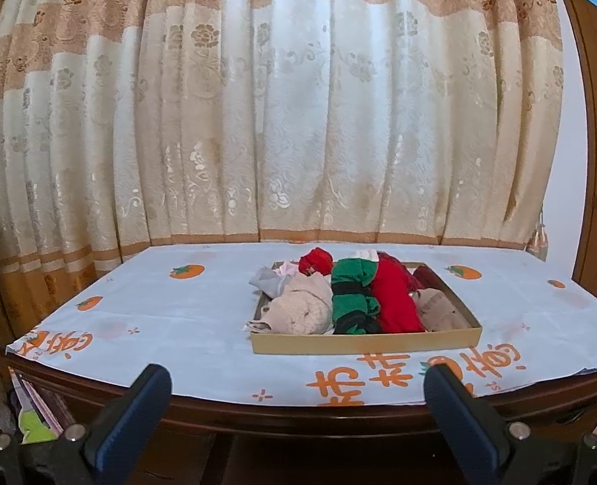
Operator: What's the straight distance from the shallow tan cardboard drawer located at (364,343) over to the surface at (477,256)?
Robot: 53.9 cm
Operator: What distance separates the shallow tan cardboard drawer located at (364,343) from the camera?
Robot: 34.8 cm
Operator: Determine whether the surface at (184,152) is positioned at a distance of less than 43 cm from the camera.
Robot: nope
